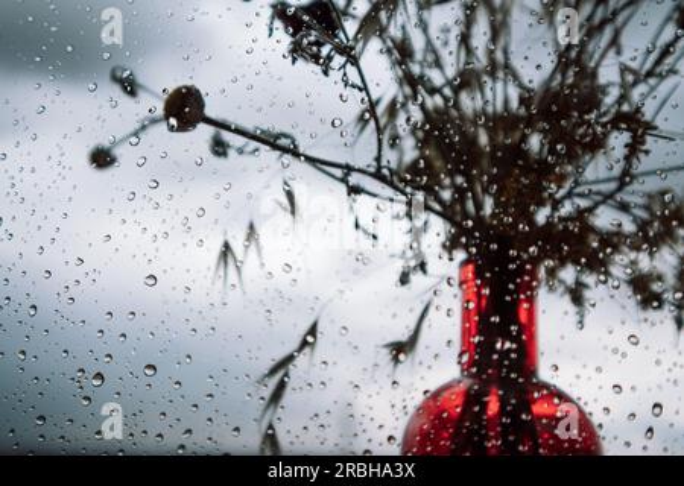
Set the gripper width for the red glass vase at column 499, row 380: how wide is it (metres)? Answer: It measures about 0.096 meters.
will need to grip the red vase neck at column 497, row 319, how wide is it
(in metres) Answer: roughly 0.038 meters
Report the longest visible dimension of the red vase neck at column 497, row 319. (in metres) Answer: Around 0.061 meters long.
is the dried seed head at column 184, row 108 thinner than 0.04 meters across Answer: yep
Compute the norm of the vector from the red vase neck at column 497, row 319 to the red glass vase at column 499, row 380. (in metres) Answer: They're about 0.030 meters apart.
